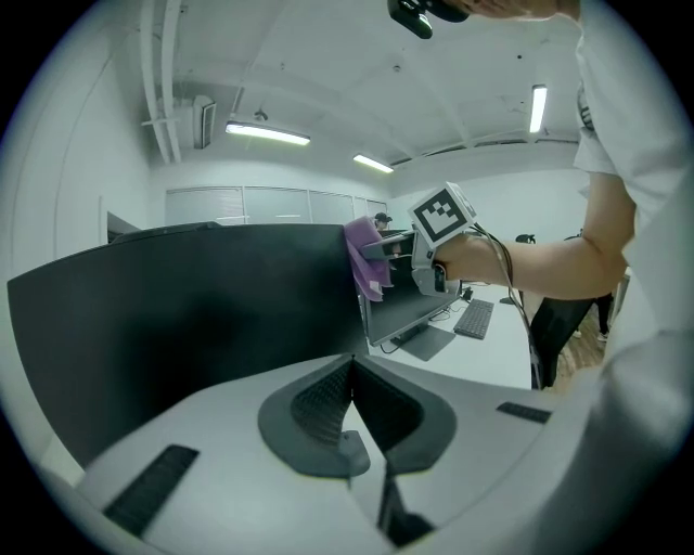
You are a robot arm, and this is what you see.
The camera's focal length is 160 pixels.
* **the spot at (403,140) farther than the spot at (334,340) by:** 282.7 centimeters
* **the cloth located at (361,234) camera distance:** 30.9 centimeters
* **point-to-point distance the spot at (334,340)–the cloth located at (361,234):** 20.2 centimeters
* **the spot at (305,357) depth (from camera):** 22.9 centimeters
